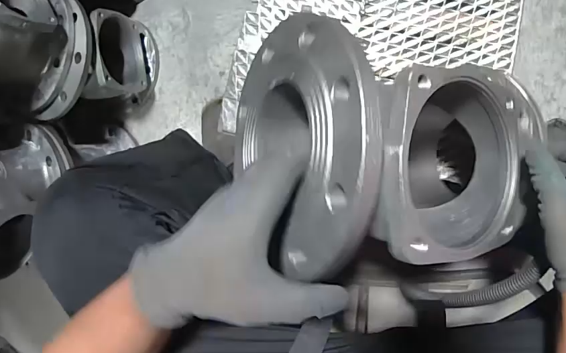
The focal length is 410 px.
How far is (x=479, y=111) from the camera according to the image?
340 millimetres

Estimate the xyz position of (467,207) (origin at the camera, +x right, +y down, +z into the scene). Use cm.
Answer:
(17.0, 3.2, 35.8)

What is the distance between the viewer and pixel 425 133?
47.0 cm

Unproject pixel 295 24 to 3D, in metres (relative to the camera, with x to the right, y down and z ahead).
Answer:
(0.007, -0.120, 0.313)

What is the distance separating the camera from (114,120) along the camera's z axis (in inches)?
36.00

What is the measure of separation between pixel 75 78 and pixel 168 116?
0.271 meters

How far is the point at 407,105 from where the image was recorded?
0.860 ft

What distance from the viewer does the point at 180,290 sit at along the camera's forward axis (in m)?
0.279

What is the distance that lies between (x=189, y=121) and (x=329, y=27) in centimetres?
60.8

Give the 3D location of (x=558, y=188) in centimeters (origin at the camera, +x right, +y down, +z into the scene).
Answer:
(23.0, 1.7, 29.2)

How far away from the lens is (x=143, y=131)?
33.98 inches

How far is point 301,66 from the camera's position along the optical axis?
30.2 cm

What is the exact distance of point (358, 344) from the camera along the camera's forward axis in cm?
42.7

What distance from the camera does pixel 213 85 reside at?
0.815m
